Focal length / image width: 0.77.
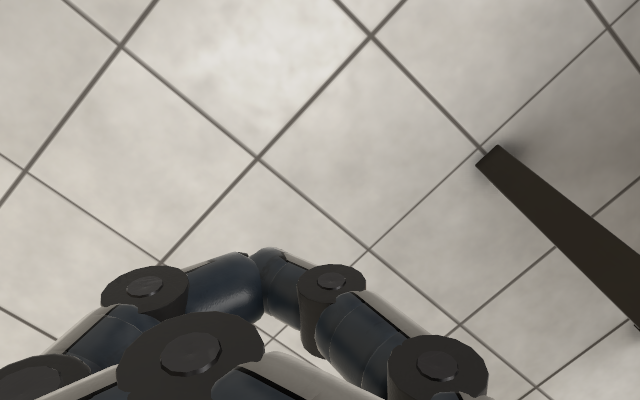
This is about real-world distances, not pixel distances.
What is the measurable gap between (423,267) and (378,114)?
354 millimetres

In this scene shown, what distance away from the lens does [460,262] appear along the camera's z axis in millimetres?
1065

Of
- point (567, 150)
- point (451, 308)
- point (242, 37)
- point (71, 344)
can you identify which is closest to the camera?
point (71, 344)

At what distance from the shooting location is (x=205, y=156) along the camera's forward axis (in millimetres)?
925

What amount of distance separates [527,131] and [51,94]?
867mm

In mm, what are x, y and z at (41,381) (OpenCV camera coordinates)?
(-48, 31, 85)

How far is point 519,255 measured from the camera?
1.069 m

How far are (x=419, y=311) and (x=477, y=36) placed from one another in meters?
0.589

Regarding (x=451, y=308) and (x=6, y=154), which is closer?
(x=6, y=154)

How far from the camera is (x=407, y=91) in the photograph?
903mm

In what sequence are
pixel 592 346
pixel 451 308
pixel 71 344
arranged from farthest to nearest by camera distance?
pixel 592 346, pixel 451 308, pixel 71 344

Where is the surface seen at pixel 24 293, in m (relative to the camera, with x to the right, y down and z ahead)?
(-0.604, 0.191, 1.018)

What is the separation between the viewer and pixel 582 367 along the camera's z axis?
1.218 metres

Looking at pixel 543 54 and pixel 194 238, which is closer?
pixel 543 54

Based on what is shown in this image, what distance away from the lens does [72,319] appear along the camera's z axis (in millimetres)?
1052

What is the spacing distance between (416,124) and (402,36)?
0.162 meters

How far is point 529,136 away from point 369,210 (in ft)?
1.108

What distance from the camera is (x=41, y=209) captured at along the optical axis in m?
0.945

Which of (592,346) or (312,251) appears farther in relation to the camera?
(592,346)

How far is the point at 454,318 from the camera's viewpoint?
1.126 meters

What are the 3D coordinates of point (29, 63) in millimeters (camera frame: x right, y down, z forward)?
(-488, -229, 836)

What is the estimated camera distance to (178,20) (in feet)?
2.707

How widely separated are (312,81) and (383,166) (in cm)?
21.3
